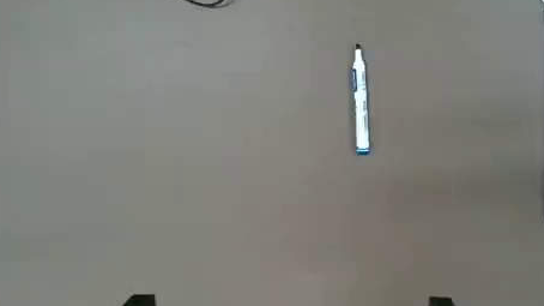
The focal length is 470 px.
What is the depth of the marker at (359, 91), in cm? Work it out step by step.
Physical size: about 13.5 cm
Opposite edges: (357, 44), (363, 153)
Size in the image = sqrt((363 - 357)^2 + (153 - 44)^2) = 109 px
Depth = focal length * physical size / size in the image = 470 * 13.5 / 109 = 58.2 cm
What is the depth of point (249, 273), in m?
0.629
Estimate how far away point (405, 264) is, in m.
0.615
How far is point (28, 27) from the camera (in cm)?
59.4
